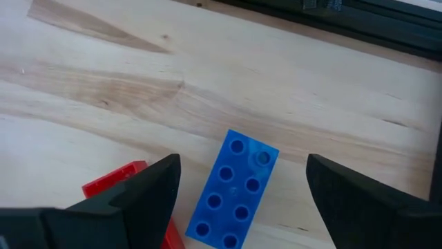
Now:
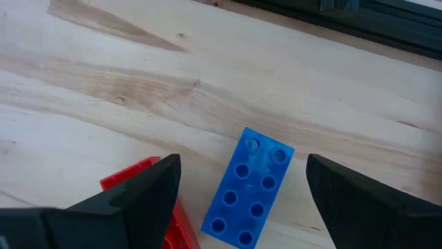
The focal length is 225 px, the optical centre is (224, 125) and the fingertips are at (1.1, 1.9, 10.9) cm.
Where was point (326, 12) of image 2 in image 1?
[310, 11]
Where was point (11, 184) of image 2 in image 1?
out of view
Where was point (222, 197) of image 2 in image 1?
[206, 200]
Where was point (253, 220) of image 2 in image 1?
[238, 223]
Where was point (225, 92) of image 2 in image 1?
[210, 93]
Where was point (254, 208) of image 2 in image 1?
[238, 211]
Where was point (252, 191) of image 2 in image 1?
[236, 194]
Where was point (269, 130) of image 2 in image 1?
[254, 131]
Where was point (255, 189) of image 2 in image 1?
[239, 192]
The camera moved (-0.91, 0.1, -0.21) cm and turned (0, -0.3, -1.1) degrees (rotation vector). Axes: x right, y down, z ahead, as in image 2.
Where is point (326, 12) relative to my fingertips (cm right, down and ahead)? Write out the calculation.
Same point in image 1: (310, 11)
Lens distortion: small
Without the rotation = (310, 11) rotated by (0, 0.3, 1.1) degrees = (314, 12)
Shift in x = 314 - 326 = -12 px
Pixels from centre = 314 - 224 = 90 px
Depth = (focal length * move right - pixels from centre * move ahead) / shift = (225 * (-0.91) - 90 * (-0.21)) / (-12) = (-204.75 - (-18.9)) / (-12) = -185.85 / (-12) = 15.5 cm
Right of the camera = (x - centre x) * depth / focal length = (326 - 224) * 15.5 / 225 = 7.0 cm
Down from the camera = (y - centre y) * depth / focal length = (12 - 125) * 15.5 / 225 = -7.8 cm
From the fingertips = (right, down, depth) - fingertips = (7.0, -7.8, 15.5) - (1.1, 1.9, 10.9) = (5.9, -9.7, 4.6) cm
Between the fingers? no
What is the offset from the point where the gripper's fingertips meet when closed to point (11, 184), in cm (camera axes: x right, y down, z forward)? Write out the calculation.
Same point in image 1: out of view, so can't triangulate
Depth ≈ 14.8 cm
Right of the camera ≈ -14.2 cm
Down from the camera ≈ 3.9 cm
From the fingertips = (right, down, depth) - fingertips = (-14.2, 3.9, 14.8) - (1.1, 1.9, 10.9) = (-15.3, 2.0, 3.9) cm
Between the fingers? no
